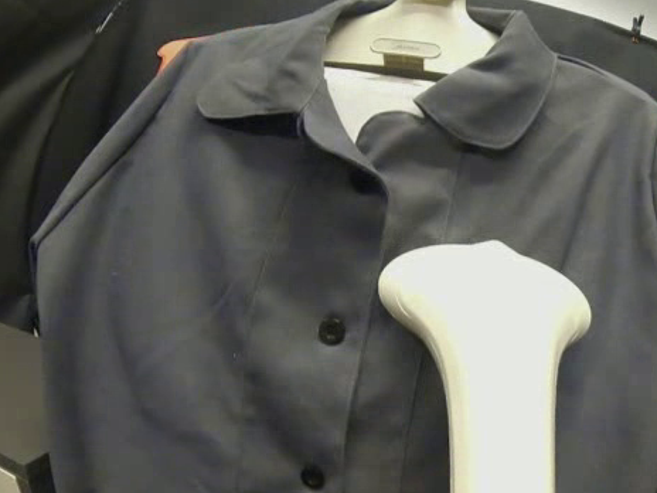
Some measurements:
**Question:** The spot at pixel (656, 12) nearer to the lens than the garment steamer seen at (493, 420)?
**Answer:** no

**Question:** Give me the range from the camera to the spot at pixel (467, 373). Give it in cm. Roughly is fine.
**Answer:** The z-distance from the camera to the spot at pixel (467, 373) is 13 cm.

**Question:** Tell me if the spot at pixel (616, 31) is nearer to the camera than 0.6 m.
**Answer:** no

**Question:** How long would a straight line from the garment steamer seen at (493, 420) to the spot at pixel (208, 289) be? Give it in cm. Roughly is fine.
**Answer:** The straight-line distance between the garment steamer seen at (493, 420) and the spot at pixel (208, 289) is 20 cm.

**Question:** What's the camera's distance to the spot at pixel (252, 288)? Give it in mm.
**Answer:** Looking through the camera, the spot at pixel (252, 288) is about 267 mm away.

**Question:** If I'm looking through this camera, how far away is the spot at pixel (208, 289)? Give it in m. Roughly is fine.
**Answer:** The camera is separated from the spot at pixel (208, 289) by 0.27 m.

